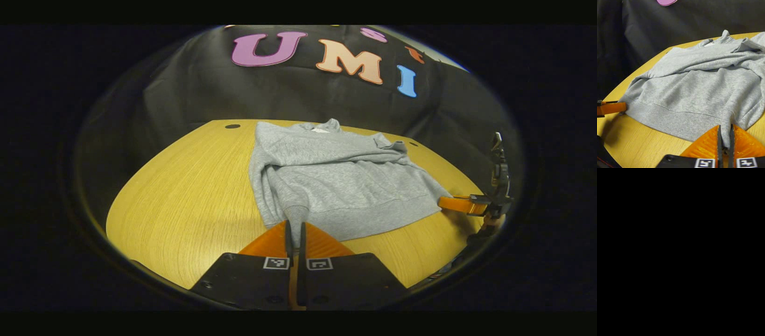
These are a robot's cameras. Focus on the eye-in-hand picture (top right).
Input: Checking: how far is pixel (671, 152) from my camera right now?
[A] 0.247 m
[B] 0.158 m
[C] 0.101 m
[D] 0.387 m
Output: [B]
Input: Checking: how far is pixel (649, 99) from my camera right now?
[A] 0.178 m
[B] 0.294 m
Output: [B]
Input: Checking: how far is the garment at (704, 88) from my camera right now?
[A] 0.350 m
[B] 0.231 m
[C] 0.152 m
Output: [B]
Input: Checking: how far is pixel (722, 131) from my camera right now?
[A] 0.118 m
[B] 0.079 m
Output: [A]
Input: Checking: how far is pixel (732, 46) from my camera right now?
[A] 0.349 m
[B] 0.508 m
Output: [A]
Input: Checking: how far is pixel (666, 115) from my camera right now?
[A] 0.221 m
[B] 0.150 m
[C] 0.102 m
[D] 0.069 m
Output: [A]
